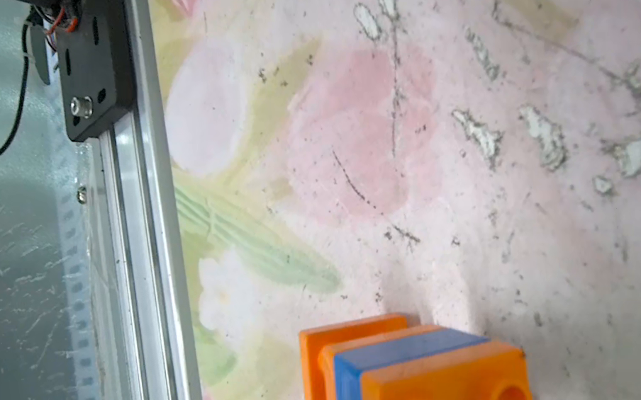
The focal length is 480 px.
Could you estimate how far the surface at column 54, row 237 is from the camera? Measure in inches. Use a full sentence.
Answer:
From the look of it, the surface at column 54, row 237 is 14.4 inches from the camera.
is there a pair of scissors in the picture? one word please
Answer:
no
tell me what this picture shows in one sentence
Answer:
a worn, scuffed floral-patterned surface with a metal rail and a black bracket along the left side, and an orange object with a blue band at the bottom edge.
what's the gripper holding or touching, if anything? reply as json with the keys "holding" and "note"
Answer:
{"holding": null, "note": "no gripper fingers are clearly in view, and nothing can be seen being held"}
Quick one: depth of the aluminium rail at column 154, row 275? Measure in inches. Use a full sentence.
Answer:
The aluminium rail at column 154, row 275 sits 10.7 inches from the camera.
